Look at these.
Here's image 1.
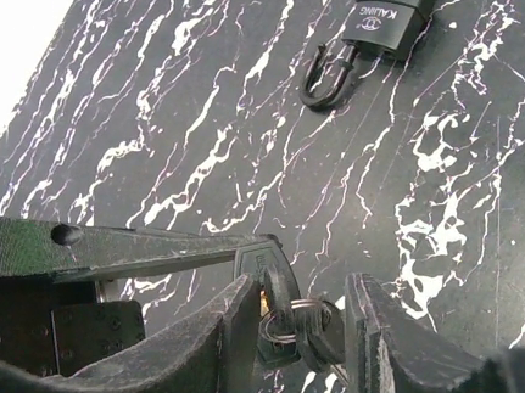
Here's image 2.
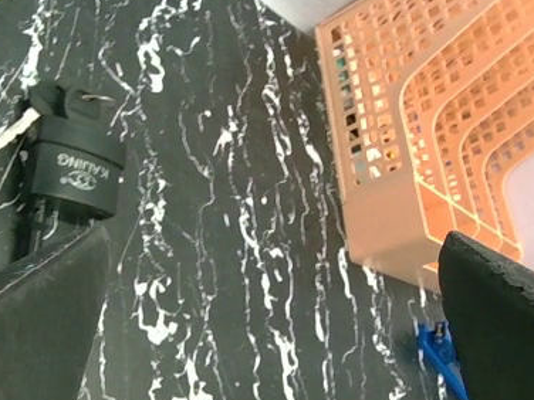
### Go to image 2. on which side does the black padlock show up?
Left

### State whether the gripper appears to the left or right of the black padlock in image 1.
Left

